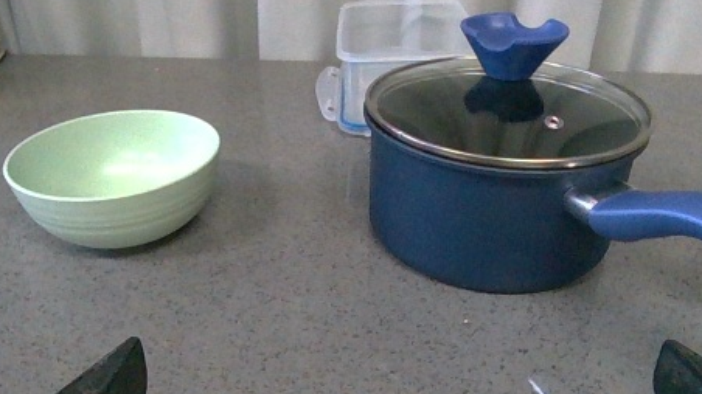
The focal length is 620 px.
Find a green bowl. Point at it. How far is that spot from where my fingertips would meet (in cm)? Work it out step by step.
Where the fingertips would meet: pixel (386, 355), depth ~ 10.0 cm
Green bowl: pixel (114, 179), depth ~ 46.0 cm
Forward = object depth - fingertip depth = 46.0 - 10.0 = 36.0 cm
Right of the fingertips ~ -17.5 cm
Down from the fingertips ~ -5.1 cm
Total distance = sqrt(forward**2 + right**2 + down**2) = sqrt(36.0**2 + (-17.5)**2 + (-5.1)**2) = 40.4 cm
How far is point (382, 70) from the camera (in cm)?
52.3
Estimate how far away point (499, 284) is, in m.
0.357
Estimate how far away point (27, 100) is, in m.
0.643
